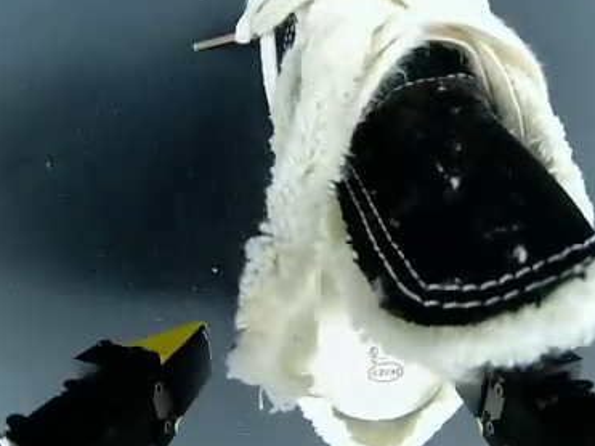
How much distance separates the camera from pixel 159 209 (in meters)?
0.15

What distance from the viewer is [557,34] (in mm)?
139

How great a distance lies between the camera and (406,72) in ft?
0.24

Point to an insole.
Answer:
(376,377)

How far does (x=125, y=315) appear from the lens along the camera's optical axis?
0.17m

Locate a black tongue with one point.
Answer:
(457, 209)

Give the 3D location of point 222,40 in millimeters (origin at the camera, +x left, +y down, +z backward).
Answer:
(36, -83, -137)

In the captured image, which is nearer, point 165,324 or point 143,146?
point 143,146

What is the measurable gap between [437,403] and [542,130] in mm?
127

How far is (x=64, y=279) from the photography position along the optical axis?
161 mm

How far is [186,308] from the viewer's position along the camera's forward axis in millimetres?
166

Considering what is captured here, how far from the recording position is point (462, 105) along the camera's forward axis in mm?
63

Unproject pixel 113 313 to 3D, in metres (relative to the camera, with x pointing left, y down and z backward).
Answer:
(0.104, 0.051, -0.166)

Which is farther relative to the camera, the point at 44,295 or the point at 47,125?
the point at 44,295

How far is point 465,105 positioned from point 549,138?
0.03m

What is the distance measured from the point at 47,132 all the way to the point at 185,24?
94 mm

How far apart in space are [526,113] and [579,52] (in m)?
0.17

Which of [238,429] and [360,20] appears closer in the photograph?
[360,20]

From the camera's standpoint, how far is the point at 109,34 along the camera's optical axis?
13.4 centimetres
